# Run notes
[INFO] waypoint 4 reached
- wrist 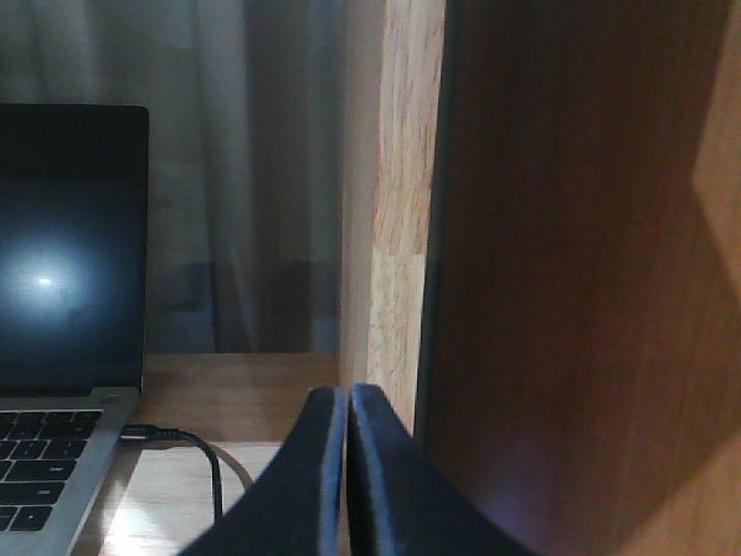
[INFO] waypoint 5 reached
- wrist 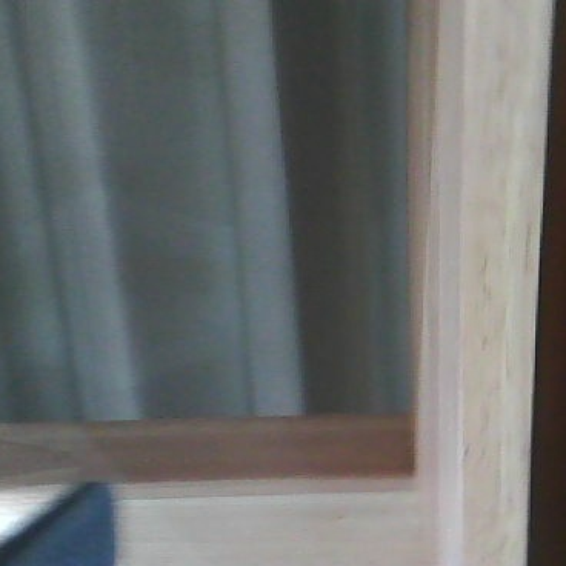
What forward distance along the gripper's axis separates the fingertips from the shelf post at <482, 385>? 4.2 centimetres.
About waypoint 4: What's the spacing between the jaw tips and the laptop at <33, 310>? 42.3 centimetres.
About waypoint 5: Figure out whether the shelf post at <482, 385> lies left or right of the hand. Right.
